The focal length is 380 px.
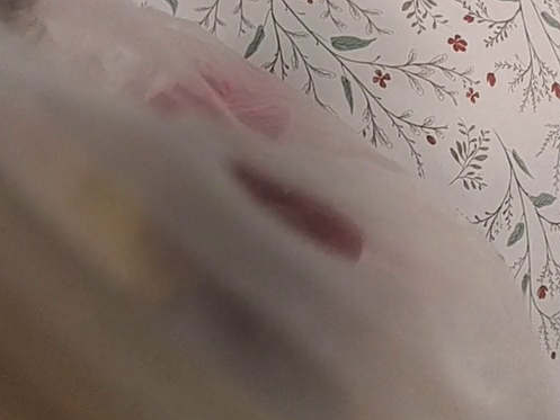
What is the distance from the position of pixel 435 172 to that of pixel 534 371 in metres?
0.184

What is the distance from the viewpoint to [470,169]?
260 millimetres

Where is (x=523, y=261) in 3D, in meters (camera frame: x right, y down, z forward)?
(0.189, 0.039, 0.255)

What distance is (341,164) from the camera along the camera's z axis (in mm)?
254

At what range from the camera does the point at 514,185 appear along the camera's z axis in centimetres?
26.0

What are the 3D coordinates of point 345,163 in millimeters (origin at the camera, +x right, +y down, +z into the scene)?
(44, -31, 255)

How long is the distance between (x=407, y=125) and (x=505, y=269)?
13.2 centimetres

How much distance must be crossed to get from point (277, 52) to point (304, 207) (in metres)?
0.118

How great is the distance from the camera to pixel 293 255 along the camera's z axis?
23.1cm

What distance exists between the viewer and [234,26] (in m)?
0.268

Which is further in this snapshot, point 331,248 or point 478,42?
point 478,42

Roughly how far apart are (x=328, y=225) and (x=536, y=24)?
0.278 meters

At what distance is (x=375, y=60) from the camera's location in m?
0.267

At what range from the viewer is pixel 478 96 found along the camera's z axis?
0.265m

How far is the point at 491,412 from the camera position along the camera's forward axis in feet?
0.779

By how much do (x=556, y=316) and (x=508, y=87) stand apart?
19.2cm

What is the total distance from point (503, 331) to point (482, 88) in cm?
18.8

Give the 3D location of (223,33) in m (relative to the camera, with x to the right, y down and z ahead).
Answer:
(-0.042, -0.134, 0.268)

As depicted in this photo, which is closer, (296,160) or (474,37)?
(296,160)

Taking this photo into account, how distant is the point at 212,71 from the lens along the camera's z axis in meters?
0.257
